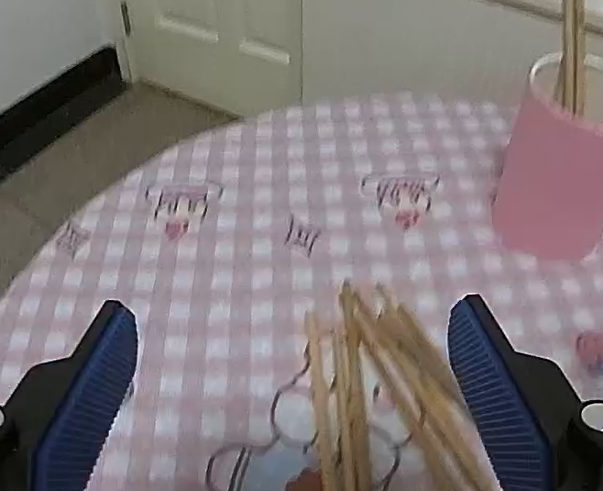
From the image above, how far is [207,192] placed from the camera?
1.292 feet

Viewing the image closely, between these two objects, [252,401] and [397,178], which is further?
[397,178]

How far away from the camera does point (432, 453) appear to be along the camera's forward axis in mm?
265

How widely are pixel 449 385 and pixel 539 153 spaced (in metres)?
0.139

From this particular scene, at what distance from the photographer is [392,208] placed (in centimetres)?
38.0

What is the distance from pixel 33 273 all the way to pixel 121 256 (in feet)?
0.202

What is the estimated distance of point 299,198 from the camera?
0.390 meters

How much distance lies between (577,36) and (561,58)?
0.018 meters

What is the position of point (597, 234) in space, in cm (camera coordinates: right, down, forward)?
(19.2, -0.2, 33.4)

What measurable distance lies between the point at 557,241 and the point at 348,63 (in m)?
0.416

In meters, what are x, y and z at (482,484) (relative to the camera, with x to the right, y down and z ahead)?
(0.088, 0.120, 0.253)

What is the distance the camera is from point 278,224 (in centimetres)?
37.3

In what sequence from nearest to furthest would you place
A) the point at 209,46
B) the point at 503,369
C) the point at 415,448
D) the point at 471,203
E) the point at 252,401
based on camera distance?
the point at 503,369
the point at 415,448
the point at 252,401
the point at 471,203
the point at 209,46

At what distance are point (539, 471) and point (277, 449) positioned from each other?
0.212 meters

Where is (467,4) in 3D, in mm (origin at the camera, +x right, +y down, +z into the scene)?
(174, -244, 531)

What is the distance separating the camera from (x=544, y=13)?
1.613 feet

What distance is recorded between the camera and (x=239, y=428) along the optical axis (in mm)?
278

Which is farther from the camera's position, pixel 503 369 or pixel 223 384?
pixel 223 384

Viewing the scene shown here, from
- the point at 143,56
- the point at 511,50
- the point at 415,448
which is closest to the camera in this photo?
the point at 415,448

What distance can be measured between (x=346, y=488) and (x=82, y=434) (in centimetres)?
19.6

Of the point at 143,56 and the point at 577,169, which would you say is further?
the point at 143,56

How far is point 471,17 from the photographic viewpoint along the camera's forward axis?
1.768ft

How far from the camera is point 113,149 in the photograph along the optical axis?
1.545 metres
